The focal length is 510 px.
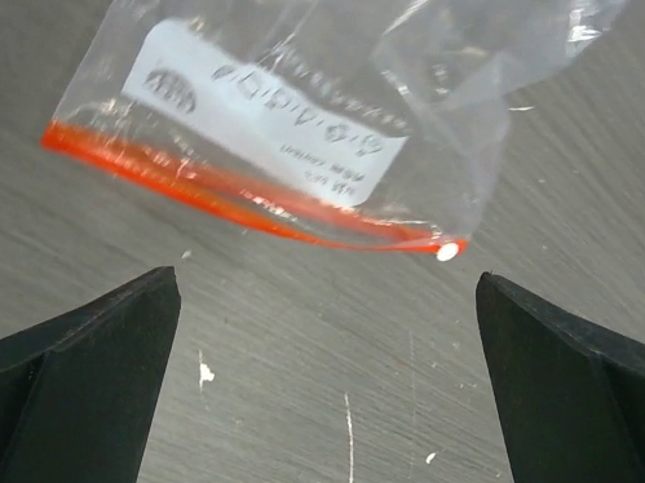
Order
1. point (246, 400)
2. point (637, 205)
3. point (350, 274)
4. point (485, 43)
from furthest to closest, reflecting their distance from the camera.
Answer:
1. point (637, 205)
2. point (485, 43)
3. point (350, 274)
4. point (246, 400)

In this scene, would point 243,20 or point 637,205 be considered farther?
point 637,205

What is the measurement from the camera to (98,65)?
24.8 cm

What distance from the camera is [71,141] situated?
22.4cm

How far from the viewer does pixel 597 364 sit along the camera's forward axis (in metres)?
0.082

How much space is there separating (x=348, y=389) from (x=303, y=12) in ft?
0.781

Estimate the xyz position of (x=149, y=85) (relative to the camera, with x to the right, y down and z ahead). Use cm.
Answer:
(-8.9, -8.0, 25.9)

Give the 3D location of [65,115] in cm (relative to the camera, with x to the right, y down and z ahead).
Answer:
(-12.4, -6.1, 24.3)

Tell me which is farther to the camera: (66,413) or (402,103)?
(402,103)

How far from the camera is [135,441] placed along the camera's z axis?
118 millimetres

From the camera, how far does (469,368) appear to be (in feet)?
1.269

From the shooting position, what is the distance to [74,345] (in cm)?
9.2

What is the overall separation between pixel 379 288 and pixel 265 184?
0.107m

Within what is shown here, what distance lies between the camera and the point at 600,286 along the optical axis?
451mm

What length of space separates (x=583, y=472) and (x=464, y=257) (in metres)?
0.293

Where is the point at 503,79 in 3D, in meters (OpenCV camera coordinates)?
(0.135, -0.121, 0.370)

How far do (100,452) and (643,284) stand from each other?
0.521 metres

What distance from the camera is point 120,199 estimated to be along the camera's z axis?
0.853 ft

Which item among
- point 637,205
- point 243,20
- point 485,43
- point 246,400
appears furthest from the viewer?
point 637,205

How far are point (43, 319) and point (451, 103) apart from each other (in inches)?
11.14

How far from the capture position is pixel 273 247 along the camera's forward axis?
30.2cm

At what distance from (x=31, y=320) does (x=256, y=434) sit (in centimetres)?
14.2

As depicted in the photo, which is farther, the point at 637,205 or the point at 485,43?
the point at 637,205
